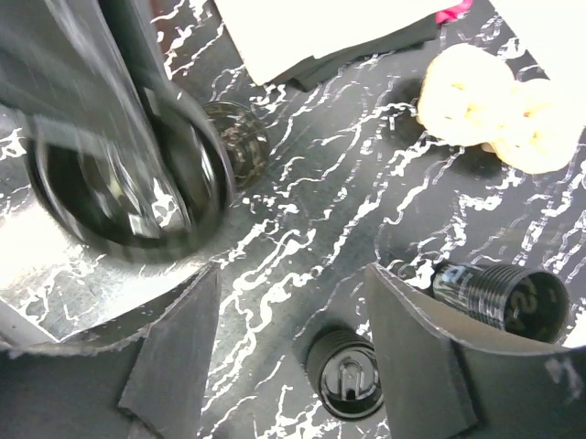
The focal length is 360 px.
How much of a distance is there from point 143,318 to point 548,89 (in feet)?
1.76

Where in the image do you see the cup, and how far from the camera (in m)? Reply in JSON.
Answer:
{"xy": [129, 196], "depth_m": 0.162}

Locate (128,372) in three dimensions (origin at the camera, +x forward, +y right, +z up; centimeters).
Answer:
(6.7, -3.2, -2.8)

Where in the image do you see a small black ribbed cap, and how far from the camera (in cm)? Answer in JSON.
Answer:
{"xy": [347, 375], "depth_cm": 40.6}

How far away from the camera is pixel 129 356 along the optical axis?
6.7 cm

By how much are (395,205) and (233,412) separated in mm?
333

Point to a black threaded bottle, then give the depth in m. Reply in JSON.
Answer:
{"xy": [499, 296], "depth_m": 0.362}

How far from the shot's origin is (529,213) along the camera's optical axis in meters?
0.53

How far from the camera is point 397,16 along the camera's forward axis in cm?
41.7

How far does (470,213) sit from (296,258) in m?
0.26

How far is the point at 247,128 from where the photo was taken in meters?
0.43

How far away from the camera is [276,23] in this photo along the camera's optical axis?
402 millimetres

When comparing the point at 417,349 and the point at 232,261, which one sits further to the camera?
the point at 232,261

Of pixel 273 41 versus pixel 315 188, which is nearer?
pixel 273 41

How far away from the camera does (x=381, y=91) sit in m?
0.47

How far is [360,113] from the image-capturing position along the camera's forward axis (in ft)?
1.52

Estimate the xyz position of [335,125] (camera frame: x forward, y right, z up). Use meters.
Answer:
(0.456, 0.050, 0.124)

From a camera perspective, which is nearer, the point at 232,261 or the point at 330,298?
the point at 232,261

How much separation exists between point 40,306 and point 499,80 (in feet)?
1.95

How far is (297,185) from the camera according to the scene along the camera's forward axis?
1.468 ft
